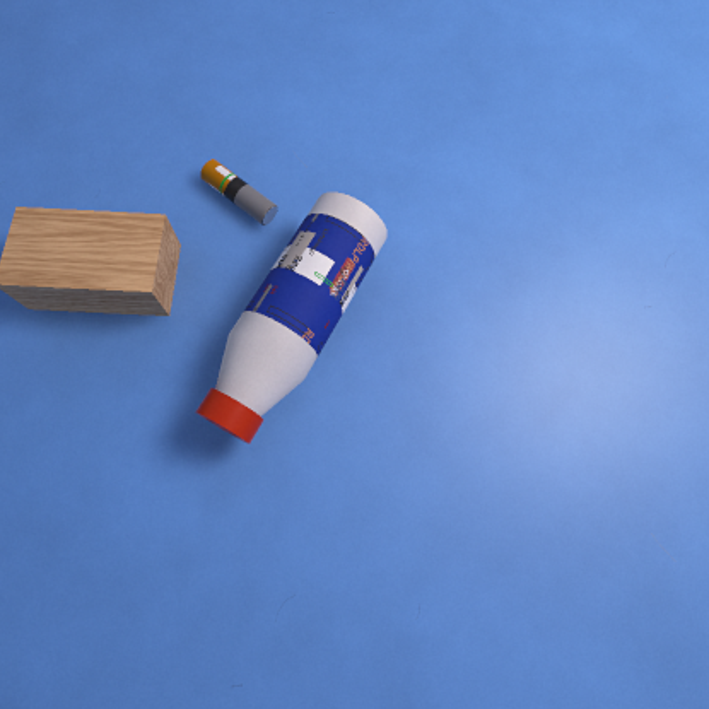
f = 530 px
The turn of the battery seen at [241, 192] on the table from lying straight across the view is 38°.
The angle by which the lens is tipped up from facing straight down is 17°.
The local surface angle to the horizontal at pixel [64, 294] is 88°.
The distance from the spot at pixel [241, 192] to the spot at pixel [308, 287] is 8.8cm.
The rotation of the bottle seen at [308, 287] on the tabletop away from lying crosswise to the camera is 62°.
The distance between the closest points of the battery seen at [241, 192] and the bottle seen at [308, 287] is 2.5cm.
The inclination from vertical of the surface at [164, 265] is 1°.
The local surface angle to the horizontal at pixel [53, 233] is 0°.
